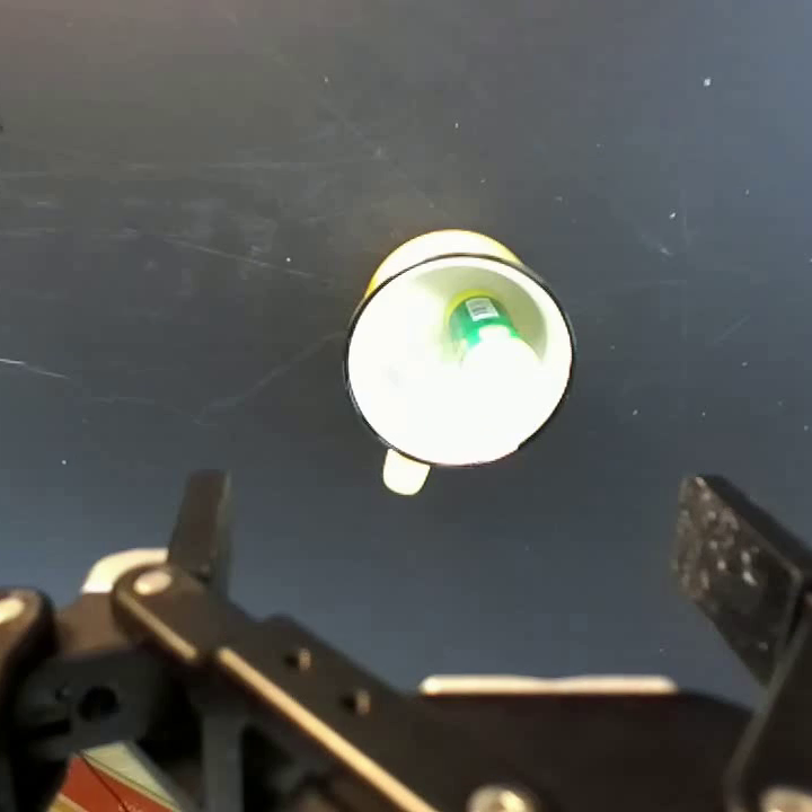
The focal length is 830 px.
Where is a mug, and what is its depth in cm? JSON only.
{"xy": [379, 362], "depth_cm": 35.3}
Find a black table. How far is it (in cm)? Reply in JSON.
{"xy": [51, 272], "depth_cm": 44.4}
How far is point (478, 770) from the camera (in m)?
0.073
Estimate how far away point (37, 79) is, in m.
0.407
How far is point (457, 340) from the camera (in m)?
0.367
